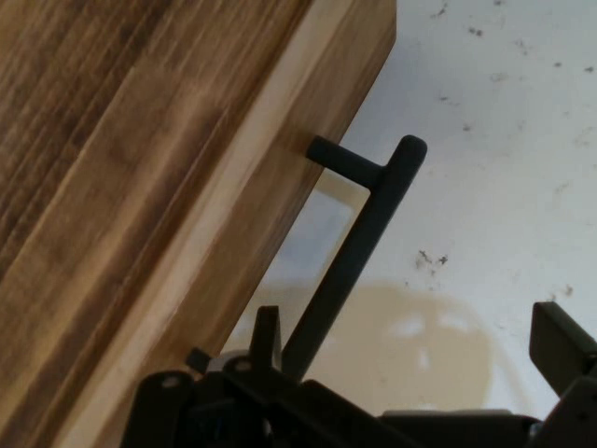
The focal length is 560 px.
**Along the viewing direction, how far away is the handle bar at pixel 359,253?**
285 millimeters.

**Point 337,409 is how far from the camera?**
104 millimeters.

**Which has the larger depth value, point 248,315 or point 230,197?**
Point 248,315.

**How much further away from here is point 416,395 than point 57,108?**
77 millimeters.

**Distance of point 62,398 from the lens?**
231 millimeters.

